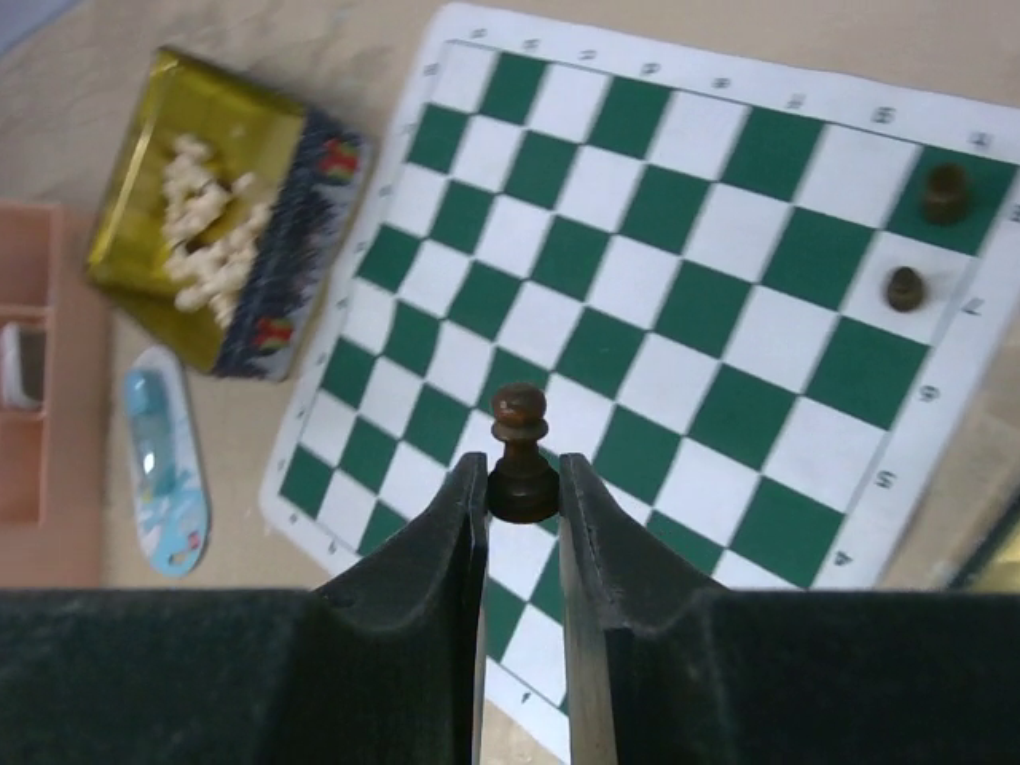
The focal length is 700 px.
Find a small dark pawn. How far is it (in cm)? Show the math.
Location: (521, 482)
Edges: (521, 521), (528, 384)
Size in pixels = sqrt((528 - 521)^2 + (521 - 384)^2) = 137 px
Physical size: about 2.7 cm
Depth = focal length * physical size / size in pixels = 700 * 2.7 / 137 = 13.8 cm
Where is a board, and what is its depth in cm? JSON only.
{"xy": [639, 223], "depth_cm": 33.2}
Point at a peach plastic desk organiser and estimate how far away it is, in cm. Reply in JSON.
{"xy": [5, 533], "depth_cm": 48.4}
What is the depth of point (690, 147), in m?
0.323
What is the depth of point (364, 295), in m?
0.416
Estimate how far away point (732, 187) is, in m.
0.312
